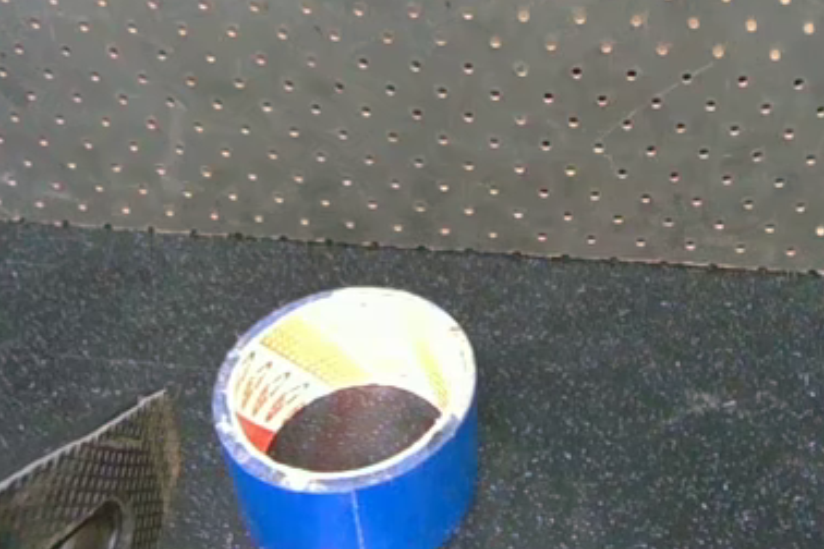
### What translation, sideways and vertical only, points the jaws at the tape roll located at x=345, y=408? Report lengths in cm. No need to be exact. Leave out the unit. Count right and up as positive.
(-7, -15)

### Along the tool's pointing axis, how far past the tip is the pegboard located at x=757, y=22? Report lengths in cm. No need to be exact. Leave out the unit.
24

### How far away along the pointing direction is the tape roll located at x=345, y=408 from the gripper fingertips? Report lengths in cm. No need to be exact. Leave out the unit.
14

